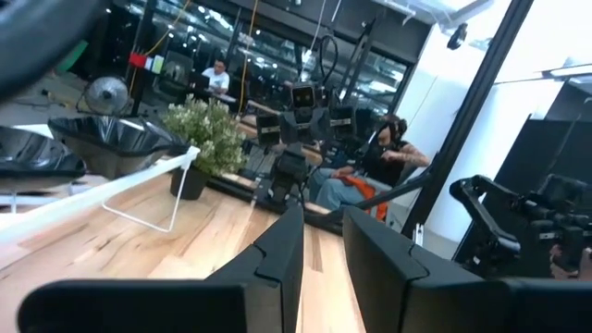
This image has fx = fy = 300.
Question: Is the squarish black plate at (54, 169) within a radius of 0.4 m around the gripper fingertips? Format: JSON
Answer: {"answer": true}

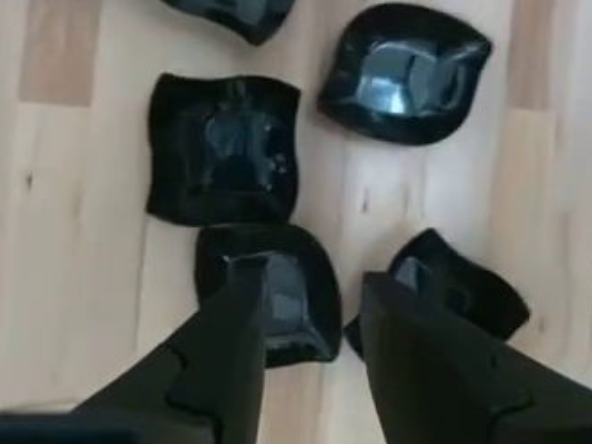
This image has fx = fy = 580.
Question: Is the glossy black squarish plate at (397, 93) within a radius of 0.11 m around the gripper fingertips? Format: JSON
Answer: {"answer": false}

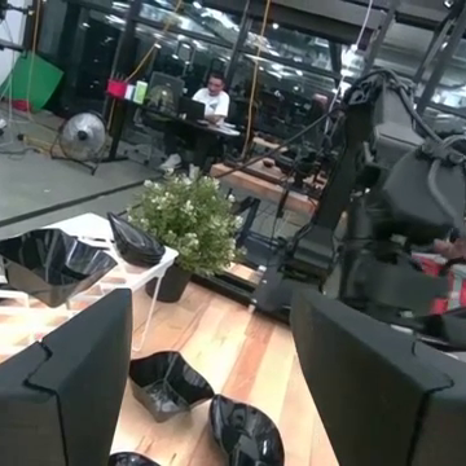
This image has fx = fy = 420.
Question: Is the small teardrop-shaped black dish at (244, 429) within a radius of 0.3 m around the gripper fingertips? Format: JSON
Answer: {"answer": false}

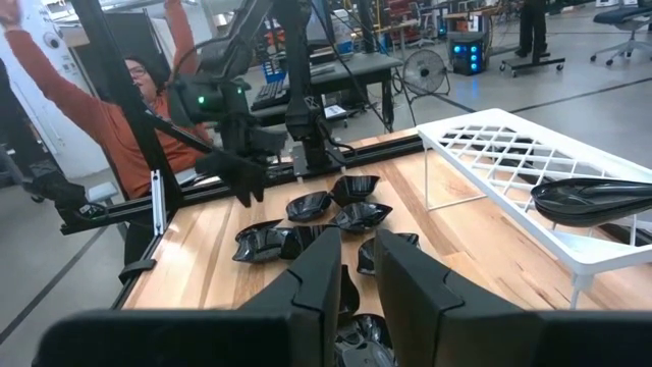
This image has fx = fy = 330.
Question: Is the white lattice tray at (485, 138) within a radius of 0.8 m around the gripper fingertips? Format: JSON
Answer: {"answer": true}

